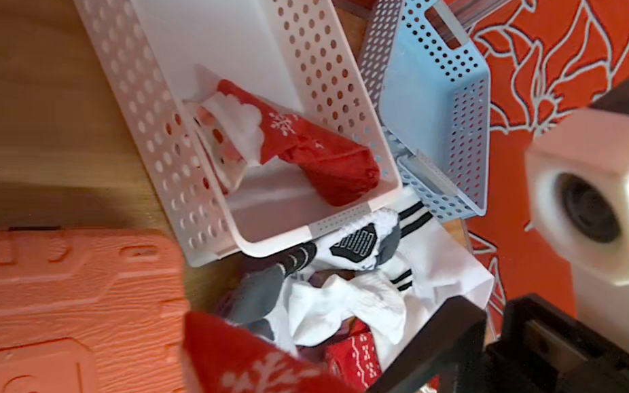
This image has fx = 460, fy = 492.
<question>Roughly how far is the white basket near (126, 73) from the blue basket near (428, 51) in the actual scene in millimetres? Number only.</question>
<answer>496</answer>
<question>Give me the range from the camera to the white basket near (126, 73). In millimetres, please. Number only.</question>
<answer>377</answer>
<question>What's the range from the camera to the blue basket near (428, 51) in millimetres? Number only.</question>
<answer>732</answer>
<question>How distant is pixel (20, 366) from pixel (411, 72) in millimetres? Number only.</question>
<answer>601</answer>
<question>Range to pixel (234, 97) in millimetres? Number only.</question>
<answer>430</answer>
